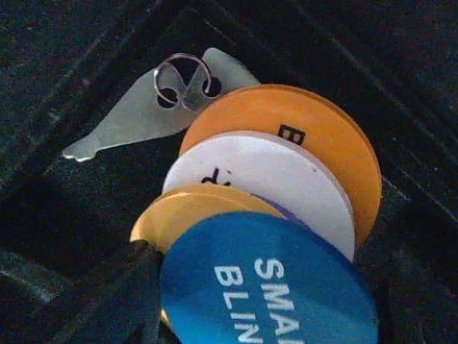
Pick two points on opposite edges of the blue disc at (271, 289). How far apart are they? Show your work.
Actual span ≈ 4.3 cm
Opposite edges: (160, 289), (366, 289)
Span in pixels = 366 - 160 = 206 px
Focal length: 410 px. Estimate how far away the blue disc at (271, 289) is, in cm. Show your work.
Distance = focal length × actual span / span in pixels = 410 × 4.3 / 206 = 8.6 cm
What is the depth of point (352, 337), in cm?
7.9
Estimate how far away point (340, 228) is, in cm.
8.2
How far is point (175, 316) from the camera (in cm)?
8.8
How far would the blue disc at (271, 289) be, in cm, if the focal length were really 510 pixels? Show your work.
Distance = focal length × actual span / span in pixels = 510 × 4.3 / 206 = 10.6 cm
